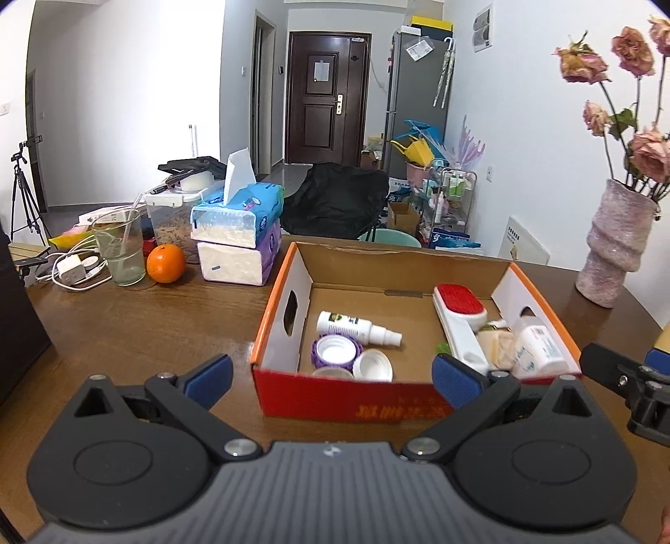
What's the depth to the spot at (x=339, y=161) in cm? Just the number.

453

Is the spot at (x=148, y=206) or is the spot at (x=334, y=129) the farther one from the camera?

spot at (x=334, y=129)

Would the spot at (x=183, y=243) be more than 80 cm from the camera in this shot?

no

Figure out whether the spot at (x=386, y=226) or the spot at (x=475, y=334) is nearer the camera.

spot at (x=475, y=334)

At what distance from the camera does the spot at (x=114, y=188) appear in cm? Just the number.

262

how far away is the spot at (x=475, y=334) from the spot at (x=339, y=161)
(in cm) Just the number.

460

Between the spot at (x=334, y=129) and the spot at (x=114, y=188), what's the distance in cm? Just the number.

311

